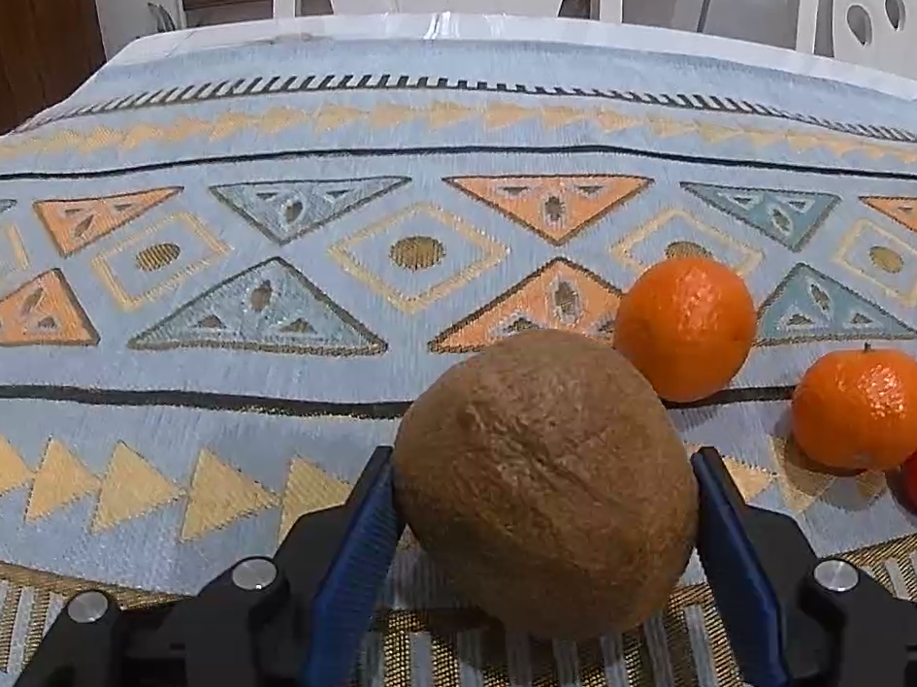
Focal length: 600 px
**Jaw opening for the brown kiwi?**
roughly 0.049 metres

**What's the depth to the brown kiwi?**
Estimated at 0.093 metres.

